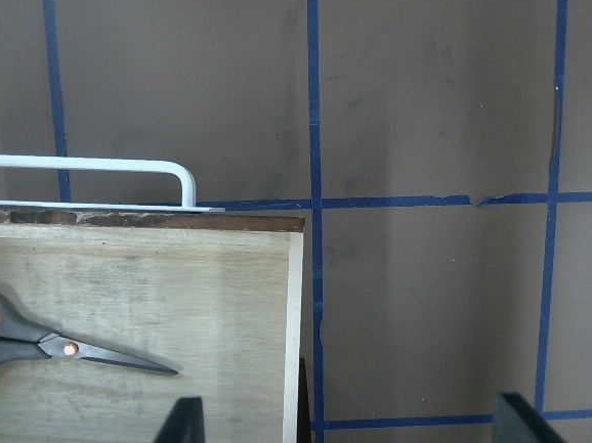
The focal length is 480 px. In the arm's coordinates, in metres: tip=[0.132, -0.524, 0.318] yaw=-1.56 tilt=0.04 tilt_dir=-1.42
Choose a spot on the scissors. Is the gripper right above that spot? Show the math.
Scissors: at (10, 338)
Where the gripper would land: (312, 258)
Offset right in the picture ~ -0.228 m
Offset up in the picture ~ -0.033 m
Picture right, in the arm's axes = (cos(yaw), sin(yaw)) = (cos(-1.56), sin(-1.56)) = (0.011, -1.000)
Picture up, in the arm's axes = (-sin(yaw), cos(yaw)) = (1.000, 0.011)
Move = offset right * picture right + offset up * picture up = -0.228 * (0.011, -1.000) + (-0.033) * (1.000, 0.011) = (-0.036, 0.228) m
Goal = tip + move = (0.132, -0.524) + (-0.036, 0.228) = (0.096, -0.296) m
Distance to move = sqrt((-0.036)**2 + 0.228**2) = 0.231 m
Lined up (within 0.02 m)? 0.231 >= 0.02, so no
